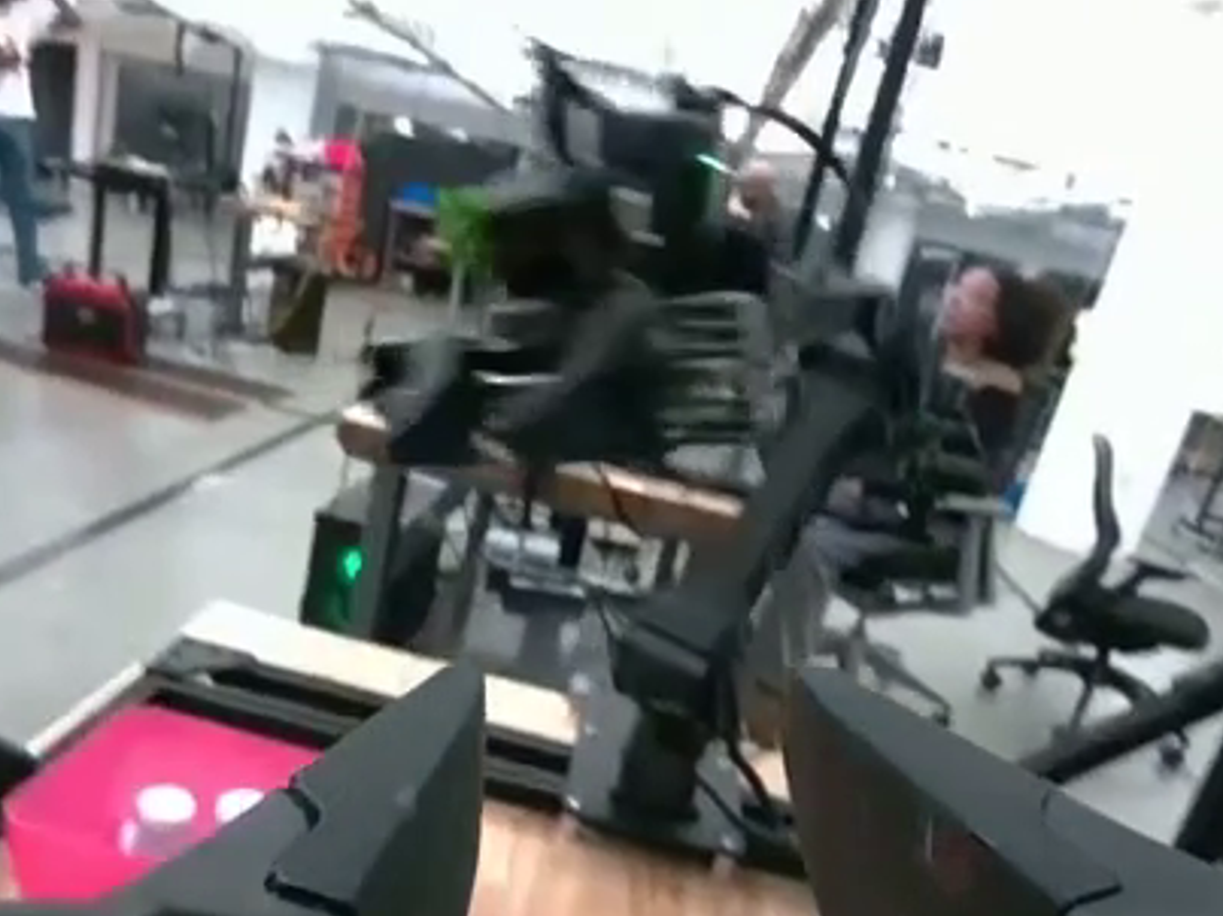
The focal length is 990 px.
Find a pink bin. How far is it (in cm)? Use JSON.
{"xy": [153, 747], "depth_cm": 58.5}
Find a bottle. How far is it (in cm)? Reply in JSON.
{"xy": [162, 820], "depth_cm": 50.4}
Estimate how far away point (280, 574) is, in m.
3.17
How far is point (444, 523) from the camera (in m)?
2.42
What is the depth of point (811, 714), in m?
0.10
